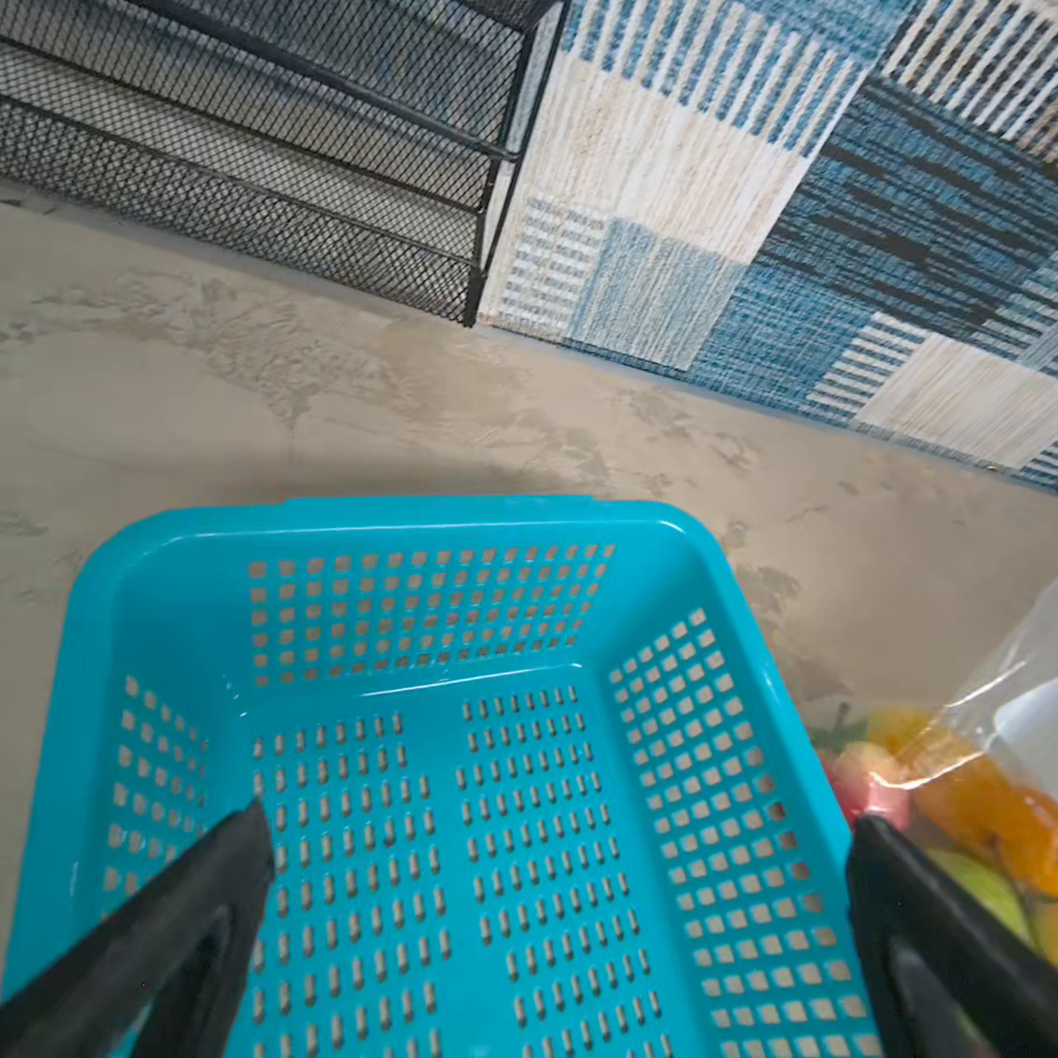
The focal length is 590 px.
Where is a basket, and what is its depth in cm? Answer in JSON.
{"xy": [487, 696], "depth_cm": 32.1}
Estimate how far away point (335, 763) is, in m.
0.276
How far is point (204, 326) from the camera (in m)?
0.397
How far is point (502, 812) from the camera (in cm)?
29.2
